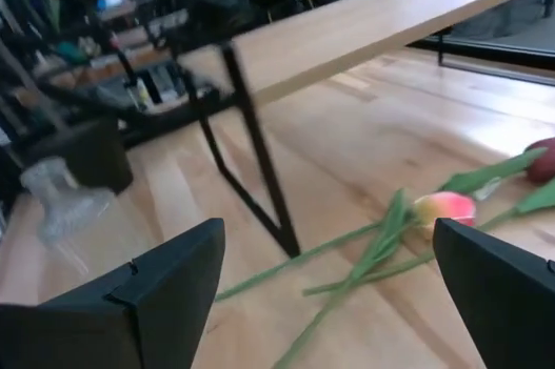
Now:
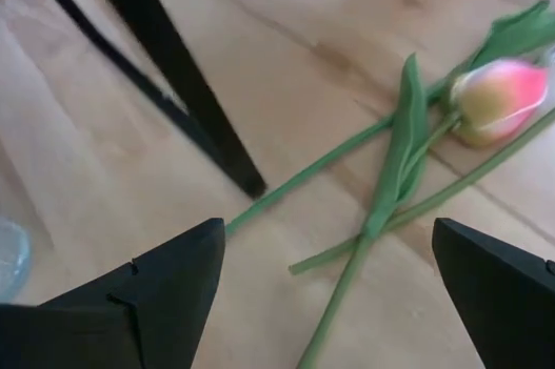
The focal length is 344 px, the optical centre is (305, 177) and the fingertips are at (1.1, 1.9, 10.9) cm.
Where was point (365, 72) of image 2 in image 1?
[375, 198]
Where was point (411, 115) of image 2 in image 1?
[388, 217]
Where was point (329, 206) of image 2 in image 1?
[334, 265]
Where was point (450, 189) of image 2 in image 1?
[410, 262]
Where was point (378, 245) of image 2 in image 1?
[360, 288]
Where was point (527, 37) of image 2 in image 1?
[466, 182]
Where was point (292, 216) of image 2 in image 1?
[312, 270]
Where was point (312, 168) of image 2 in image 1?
[328, 244]
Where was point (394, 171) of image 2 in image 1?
[375, 247]
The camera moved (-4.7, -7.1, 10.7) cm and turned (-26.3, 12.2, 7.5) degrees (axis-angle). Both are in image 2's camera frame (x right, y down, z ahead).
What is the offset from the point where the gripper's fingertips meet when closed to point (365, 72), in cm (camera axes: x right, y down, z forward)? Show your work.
Match in image 1: (375, 198)
Lens distortion: small
With the camera's turn undone = (375, 198) rotated by (26.3, -12.2, -7.5) degrees = (294, 28)
Shift in x = 294 - 365 = -71 px
Pixels from centre = 294 - 305 = -11 px
Depth = (focal length × move right - pixels from centre × move ahead) / shift = (344 × (-4.7) - (-11) × 10.7) / (-71) = (-1616.8 - (-117.7)) / (-71) = -1499.1 / (-71) = 21.1 cm
Right of the camera = (x - centre x) × depth / focal length = (365 - 305) × 21.1 / 344 = 3.7 cm
Down from the camera = (y - centre y) × depth / focal length = (72 - 177) × 21.1 / 344 = -6.4 cm
From the fingertips = (right, down, depth) - fingertips = (3.7, -6.4, 21.1) - (1.1, 1.9, 10.9) = (2.6, -8.3, 10.2) cm
Between the fingers? no
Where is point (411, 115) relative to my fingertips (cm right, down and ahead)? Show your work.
Match in image 1: (388, 217)
Lens distortion: small
With the camera's turn undone = (388, 217) rotated by (26.3, -12.2, -7.5) degrees = (309, 48)
Shift in x = 309 - 411 = -102 px
Pixels from centre = 309 - 305 = 4 px
Depth = (focal length × move right - pixels from centre × move ahead) / shift = (344 × (-4.7) - 4 × 10.7) / (-102) = (-1616.8 - 42.8) / (-102) = -1659.6 / (-102) = 16.3 cm
Right of the camera = (x - centre x) × depth / focal length = (411 - 305) × 16.3 / 344 = 5.0 cm
Down from the camera = (y - centre y) × depth / focal length = (115 - 177) × 16.3 / 344 = -2.9 cm
From the fingertips = (right, down, depth) - fingertips = (5.0, -2.9, 16.3) - (1.1, 1.9, 10.9) = (3.9, -4.8, 5.4) cm
Between the fingers? no
